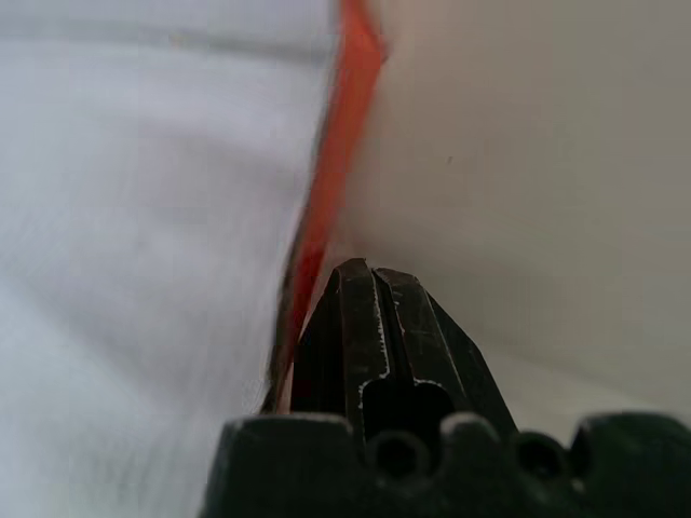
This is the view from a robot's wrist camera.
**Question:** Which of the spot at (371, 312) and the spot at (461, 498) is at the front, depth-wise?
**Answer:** Going with the spot at (461, 498).

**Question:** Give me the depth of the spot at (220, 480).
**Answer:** 50 mm, roughly.

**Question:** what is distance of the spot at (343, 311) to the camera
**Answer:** Its depth is about 73 mm.

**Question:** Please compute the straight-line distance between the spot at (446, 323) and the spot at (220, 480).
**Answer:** Best guess: 43 mm.

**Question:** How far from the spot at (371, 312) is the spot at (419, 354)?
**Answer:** Close to 11 mm.

